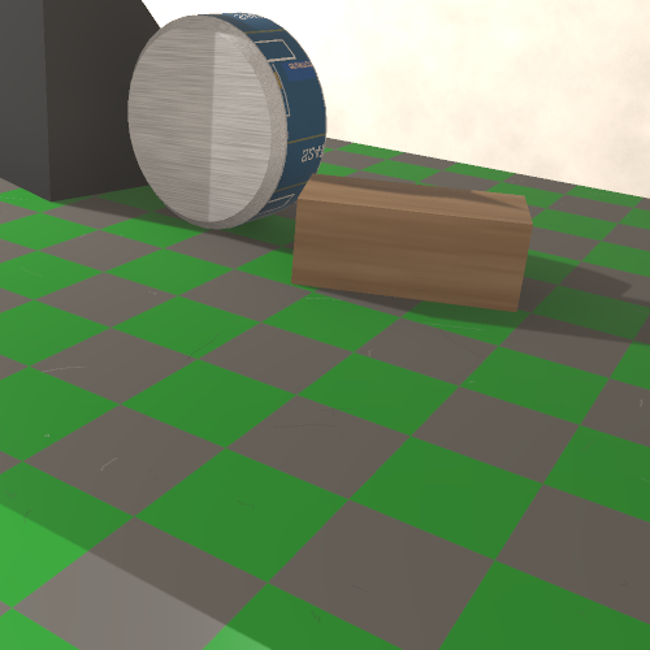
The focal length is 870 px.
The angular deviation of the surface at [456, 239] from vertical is 0°.
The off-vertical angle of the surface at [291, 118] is 11°.
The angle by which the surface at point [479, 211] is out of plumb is 90°.
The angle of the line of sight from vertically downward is 66°.
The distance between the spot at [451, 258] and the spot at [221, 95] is 11cm.
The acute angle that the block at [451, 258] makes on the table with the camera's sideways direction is 7°.
